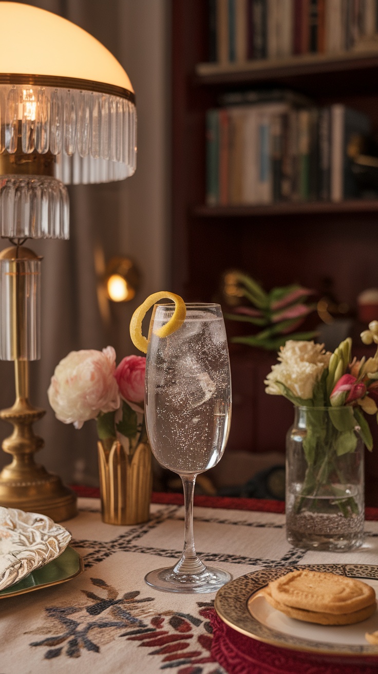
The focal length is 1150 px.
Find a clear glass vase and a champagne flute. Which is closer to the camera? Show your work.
Clear glass vase: at (325, 481), depth ≈ 97.7 cm
Champagne flute: at (187, 421), depth ≈ 87.8 cm
Depths: 87.8 < 97.7
Closer to the camera: champagne flute
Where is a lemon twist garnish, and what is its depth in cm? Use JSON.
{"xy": [164, 328], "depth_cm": 87.1}
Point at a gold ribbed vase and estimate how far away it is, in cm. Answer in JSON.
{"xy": [125, 484], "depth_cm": 105.6}
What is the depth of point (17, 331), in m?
1.086
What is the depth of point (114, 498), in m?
1.059
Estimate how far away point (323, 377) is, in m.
0.974
